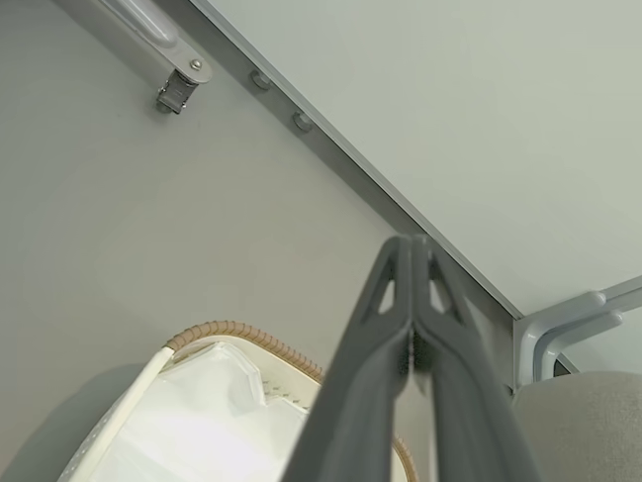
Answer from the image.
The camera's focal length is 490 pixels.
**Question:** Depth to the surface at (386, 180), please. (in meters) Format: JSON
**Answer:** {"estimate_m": 0.840}

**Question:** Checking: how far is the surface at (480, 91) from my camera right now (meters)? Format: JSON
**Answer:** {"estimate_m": 0.689}

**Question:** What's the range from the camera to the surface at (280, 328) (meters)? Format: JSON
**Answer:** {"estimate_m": 0.659}

